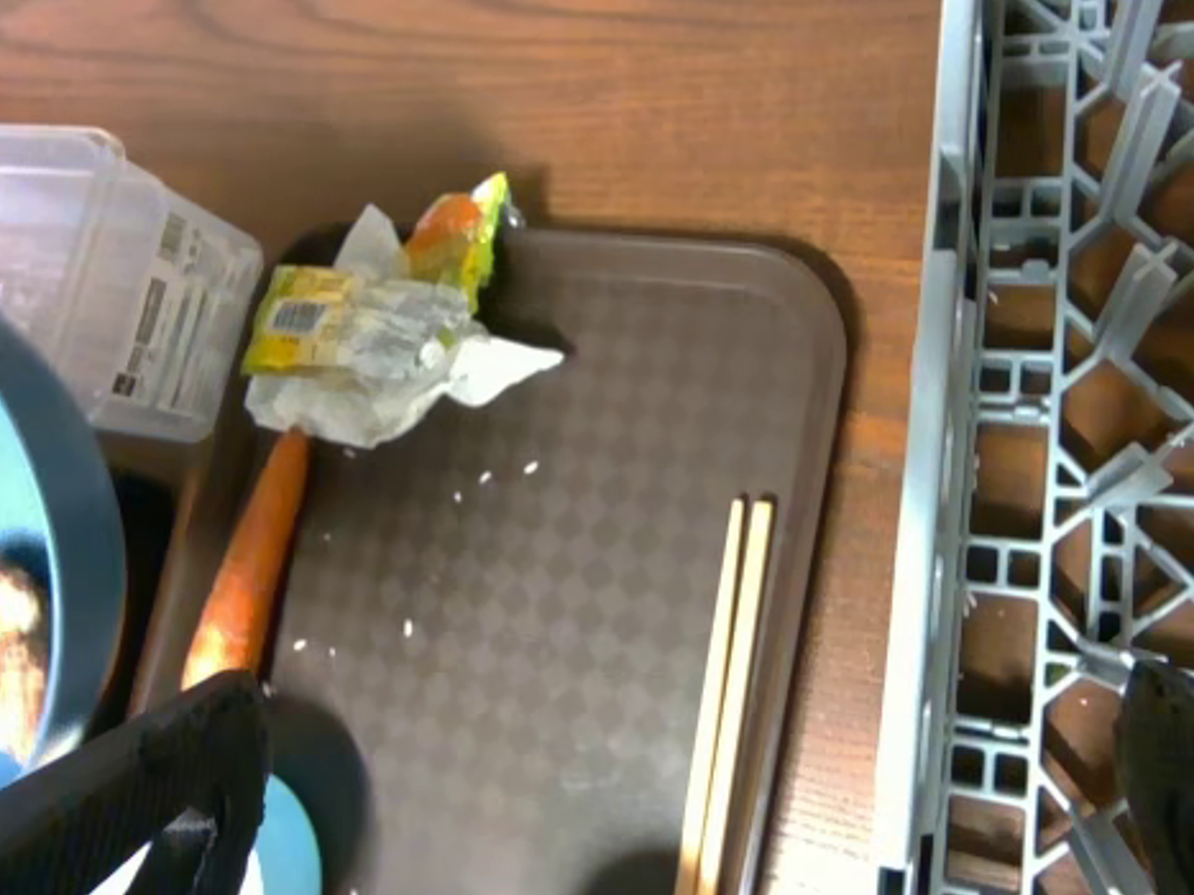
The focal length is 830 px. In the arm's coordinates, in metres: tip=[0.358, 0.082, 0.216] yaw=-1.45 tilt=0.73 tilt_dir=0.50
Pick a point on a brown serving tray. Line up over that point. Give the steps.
Brown serving tray: pixel (489, 645)
Going straight down, the gripper lands at: (890, 667)
Gap right in the image ≈ -0.166 m
Gap up in the image ≈ 0.005 m
Image right, in the arm's axes = (cos(yaw), sin(yaw)) = (cos(-1.45), sin(-1.45)) = (0.121, -0.993)
Image up, in the arm's axes = (-sin(yaw), cos(yaw)) = (0.993, 0.121)
Move = gap right × image right + gap up × image up = -0.166 × (0.121, -0.993) + 0.005 × (0.993, 0.121) = (-0.015, 0.165) m
Target = tip + move = (0.358, 0.082) + (-0.015, 0.165) = (0.343, 0.247) m
Distance to move = √((-0.015)² + 0.165²) = 0.166 m
Lined up before the move (within 0.02 m)? 0.166 ≥ 0.02, so no
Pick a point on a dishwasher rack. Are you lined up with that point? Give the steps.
Dishwasher rack: pixel (1098, 39)
Going straight down, the gripper lands at: (890, 667)
Gap right in the image ≈ 0.089 m
Gap up in the image ≈ 0.227 m
Image right, in the arm's axes = (cos(yaw), sin(yaw)) = (cos(-1.45), sin(-1.45)) = (0.121, -0.993)
Image up, in the arm's axes = (-sin(yaw), cos(yaw)) = (0.993, 0.121)
Move = gap right × image right + gap up × image up = 0.089 × (0.121, -0.993) + 0.227 × (0.993, 0.121) = (0.236, -0.061) m
Target = tip + move = (0.358, 0.082) + (0.236, -0.061) = (0.594, 0.021) m
Distance to move = √(0.236² + (-0.061)²) = 0.244 m
Lined up (within 0.02 m)? 0.244 ≥ 0.02, so no
